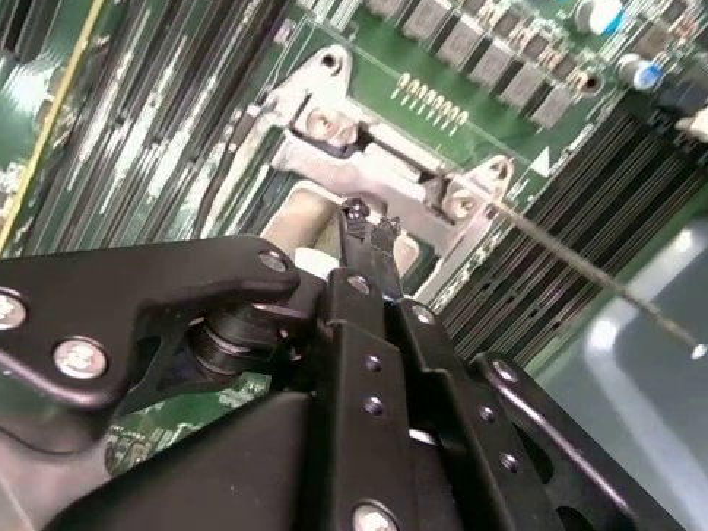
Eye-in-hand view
From the camera, how far is the surface at (175,454) (centimetres)? Answer in JSON. -> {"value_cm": 7.0}
The surface at (175,454) and the surface at (516,181): distance (centimetres)? Answer in JSON. -> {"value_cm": 13.0}
quick q: the surface at (72,194) under 40 centimetres from the cam? Answer in JSON. -> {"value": true}
Distance, the surface at (680,435) to the surface at (45,450) (centimetres)? Answer in JSON. -> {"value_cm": 15.8}
How far away from the viewer does the surface at (516,181) sit (centimetres)? Answer in JSON. -> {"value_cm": 17.0}
Can you tell how far the surface at (564,26) is from the camera (centimetres)? Answer in JSON. -> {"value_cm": 14.9}
